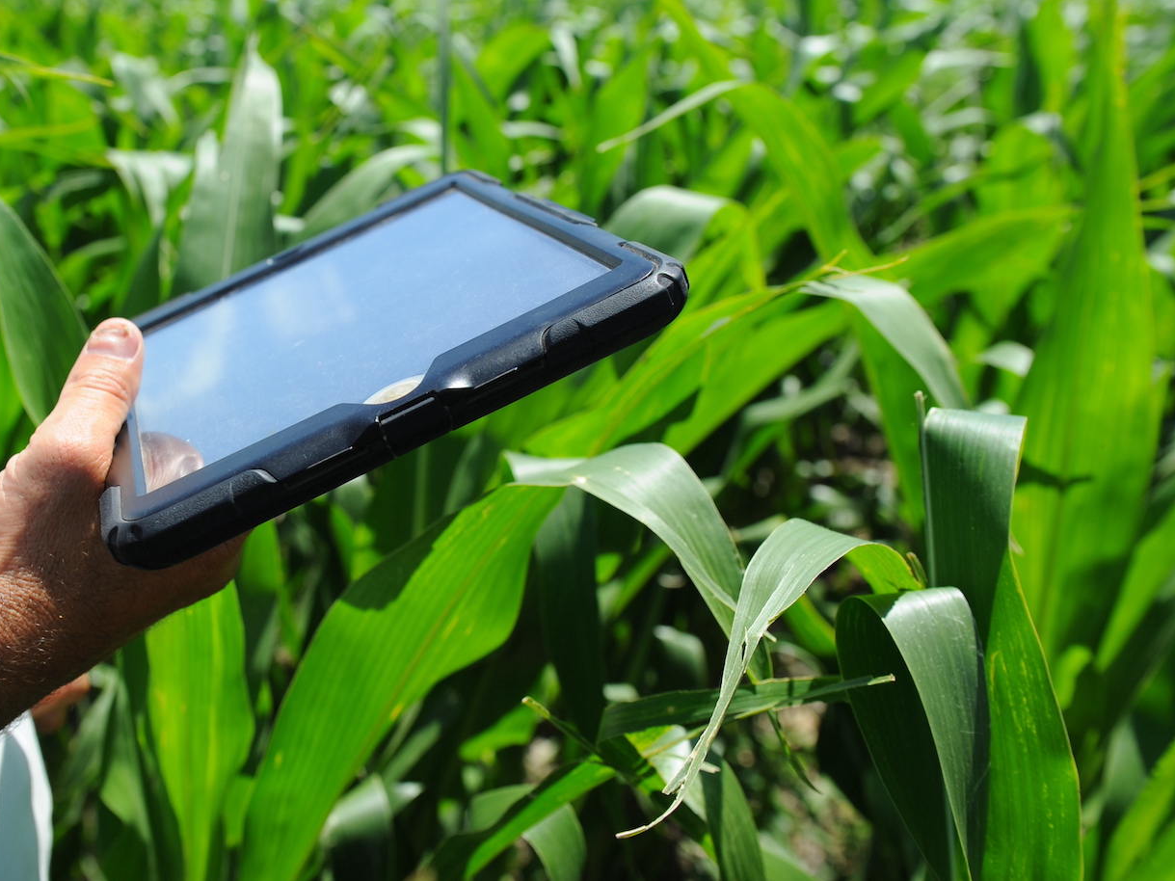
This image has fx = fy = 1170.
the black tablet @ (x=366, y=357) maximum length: 25 centimetres
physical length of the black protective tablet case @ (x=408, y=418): 23 centimetres
